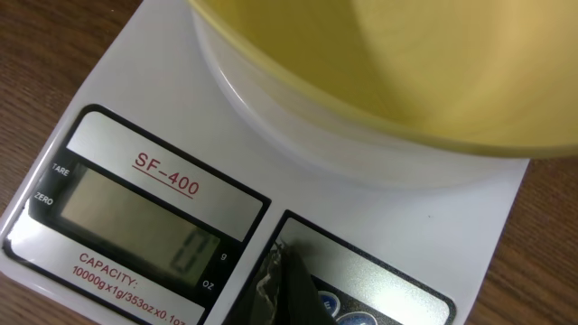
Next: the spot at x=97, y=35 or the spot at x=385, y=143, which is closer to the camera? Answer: That's the spot at x=385, y=143.
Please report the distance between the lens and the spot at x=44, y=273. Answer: About 9.2cm.
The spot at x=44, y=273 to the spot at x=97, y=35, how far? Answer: They're about 9.3cm apart.
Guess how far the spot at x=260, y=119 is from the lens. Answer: Around 9.1cm.
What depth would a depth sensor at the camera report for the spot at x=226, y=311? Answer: Estimated at 9.5cm.
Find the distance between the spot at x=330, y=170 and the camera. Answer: Its depth is about 9.4cm.
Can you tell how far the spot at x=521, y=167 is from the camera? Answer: Approximately 10.8cm.
